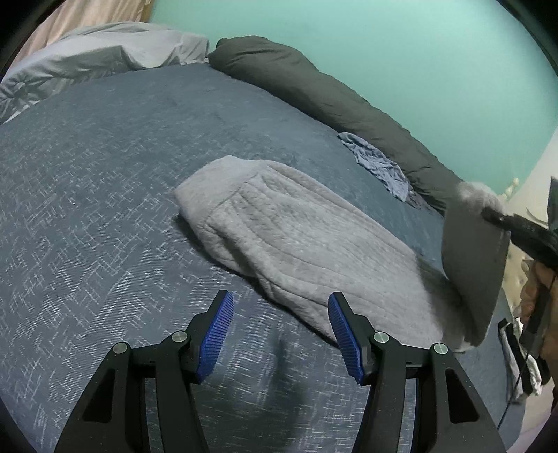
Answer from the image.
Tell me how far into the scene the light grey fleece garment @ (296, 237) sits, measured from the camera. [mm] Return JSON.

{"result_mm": 214}

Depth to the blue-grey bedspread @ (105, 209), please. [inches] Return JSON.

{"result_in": 6.3}

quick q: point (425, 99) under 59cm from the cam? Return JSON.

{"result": false}

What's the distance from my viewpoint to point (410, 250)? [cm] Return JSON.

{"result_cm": 35.0}

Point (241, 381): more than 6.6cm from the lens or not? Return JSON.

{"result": true}

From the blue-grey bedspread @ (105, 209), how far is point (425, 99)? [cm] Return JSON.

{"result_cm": 129.7}

